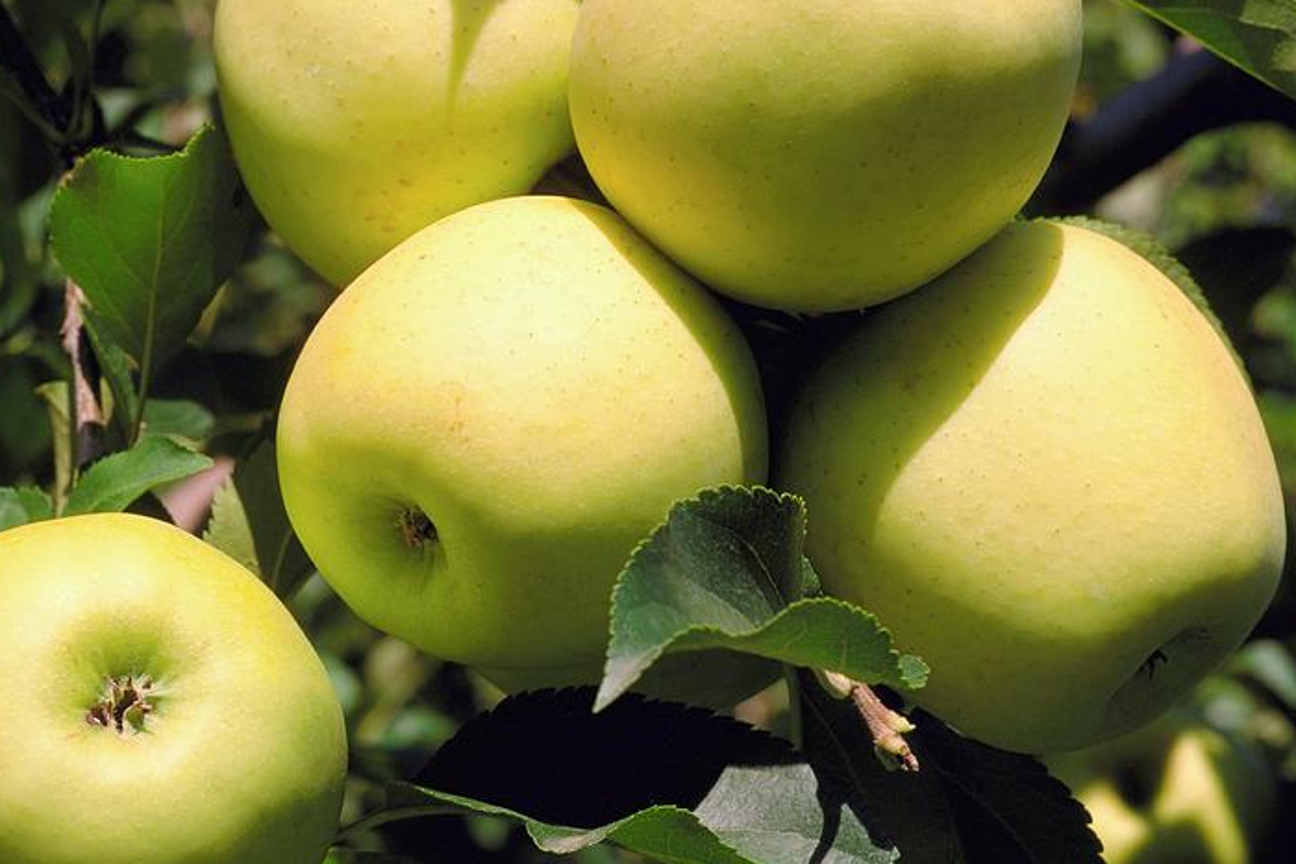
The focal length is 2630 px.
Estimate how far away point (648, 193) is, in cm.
39.4
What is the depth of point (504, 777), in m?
0.40
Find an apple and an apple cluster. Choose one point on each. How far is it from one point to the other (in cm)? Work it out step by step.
Apple: pixel (1043, 489), depth ≈ 38.4 cm
Apple cluster: pixel (726, 189), depth ≈ 38.4 cm
Offset in the image plane ≈ 6.4 cm
Depth offset = 38.4 − 38.4 = 0.0 cm
Straight-line distance = √(offset in the image plane² + depth offset²) = √(6.4² + 0.0²) = 6.4 cm
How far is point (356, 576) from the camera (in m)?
0.40
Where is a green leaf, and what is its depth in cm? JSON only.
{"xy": [680, 803], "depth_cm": 38.4}
